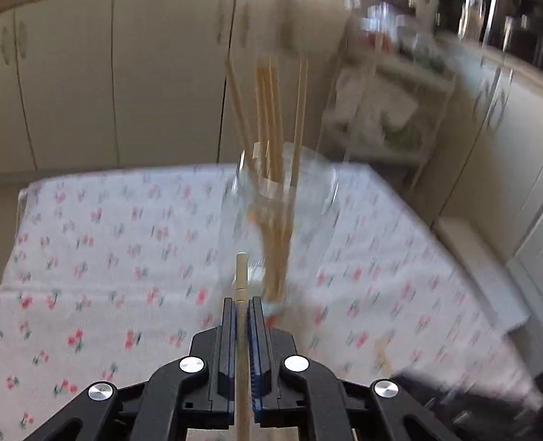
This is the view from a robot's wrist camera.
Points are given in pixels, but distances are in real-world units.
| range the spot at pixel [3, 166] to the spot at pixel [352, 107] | 1.316 meters |
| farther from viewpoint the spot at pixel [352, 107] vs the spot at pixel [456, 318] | The spot at pixel [352, 107] |
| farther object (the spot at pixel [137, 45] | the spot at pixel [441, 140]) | The spot at pixel [441, 140] |
